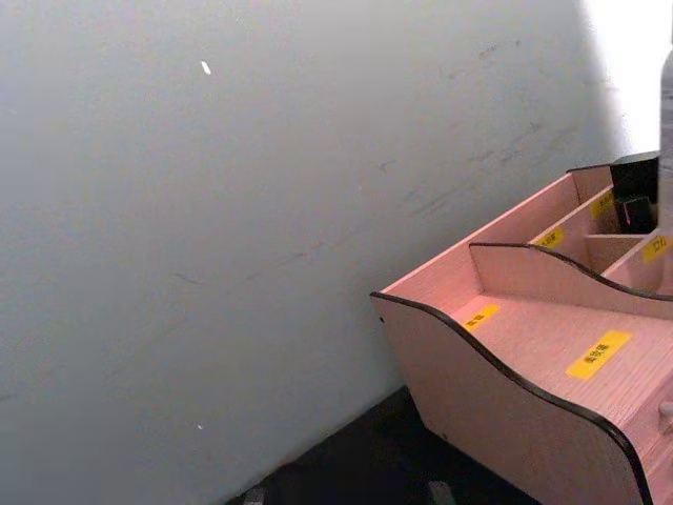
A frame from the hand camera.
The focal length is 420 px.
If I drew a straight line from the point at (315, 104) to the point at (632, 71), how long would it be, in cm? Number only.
38

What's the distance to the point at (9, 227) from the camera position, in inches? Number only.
12

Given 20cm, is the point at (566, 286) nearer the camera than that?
no

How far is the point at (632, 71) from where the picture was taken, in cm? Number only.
47

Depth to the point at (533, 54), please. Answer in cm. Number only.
42

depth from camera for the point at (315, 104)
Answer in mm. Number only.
359

